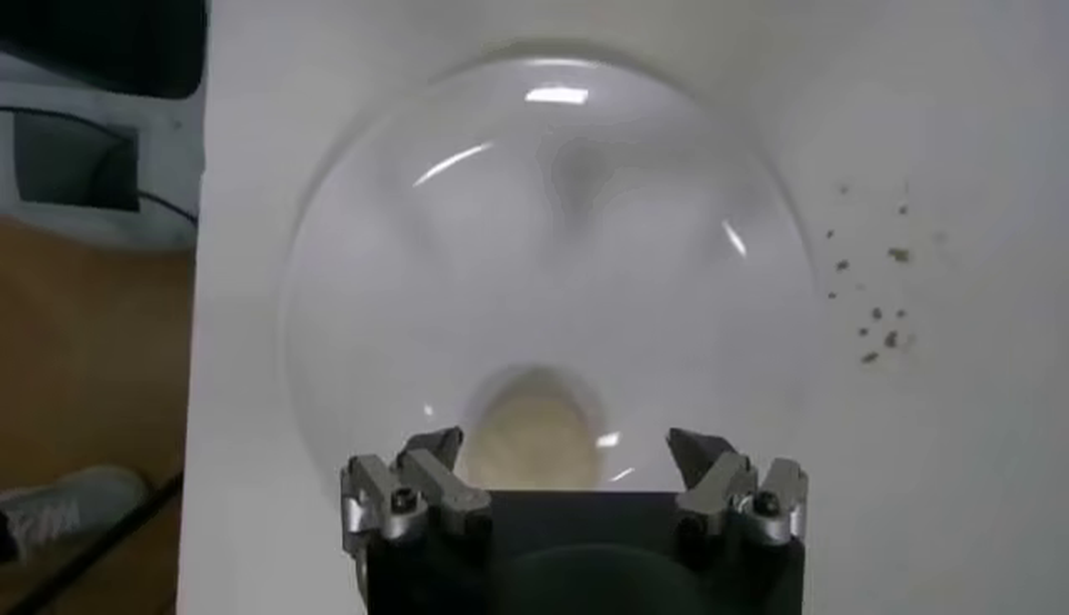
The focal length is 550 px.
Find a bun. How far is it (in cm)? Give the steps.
Location: (535, 433)
Edge pixels: (473, 434), (593, 434)
Apparent size = 593 - 473 = 120 px
Real size ≈ 7.5 cm
Distance = focal length * real size / apparent size = 550 * 7.5 / 120 = 34.4 cm
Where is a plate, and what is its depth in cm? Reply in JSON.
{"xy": [336, 253], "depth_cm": 31.2}
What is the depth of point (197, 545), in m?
0.327
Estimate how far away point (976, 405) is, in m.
0.369
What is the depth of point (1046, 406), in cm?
37.3
